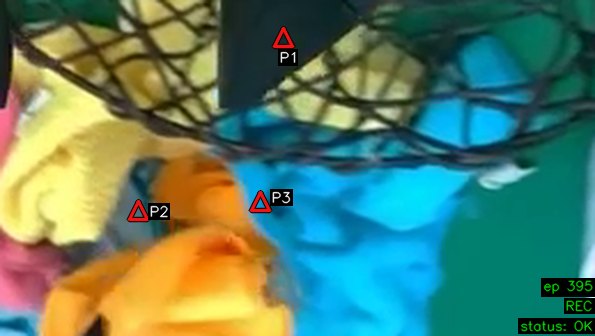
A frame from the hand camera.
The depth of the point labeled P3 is 35.3 cm.
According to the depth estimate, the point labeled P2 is 45.4 cm from the camera.
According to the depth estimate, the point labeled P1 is 8.2 cm from the camera.
